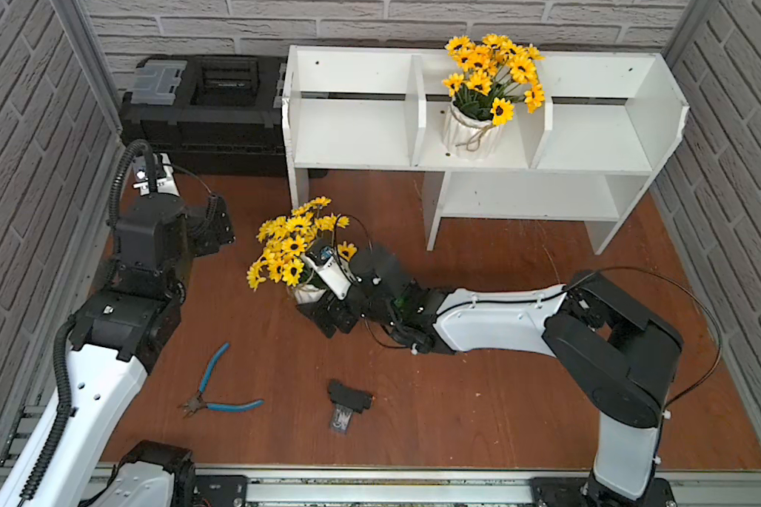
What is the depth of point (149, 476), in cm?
62.7
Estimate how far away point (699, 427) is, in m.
0.836
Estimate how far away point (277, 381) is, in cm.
87.3
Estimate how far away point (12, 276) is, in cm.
88.3
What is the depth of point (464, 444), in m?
0.819
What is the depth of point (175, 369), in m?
0.877
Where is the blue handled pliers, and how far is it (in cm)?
(198, 404), 84.0 cm
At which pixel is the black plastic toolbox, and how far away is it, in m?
(194, 115), 1.016 m
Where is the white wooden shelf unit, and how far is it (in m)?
(604, 122), 0.902 m
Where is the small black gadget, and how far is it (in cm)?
(346, 403), 83.5 cm
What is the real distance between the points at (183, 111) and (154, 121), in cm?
5.7
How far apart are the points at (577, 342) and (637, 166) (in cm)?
45.7
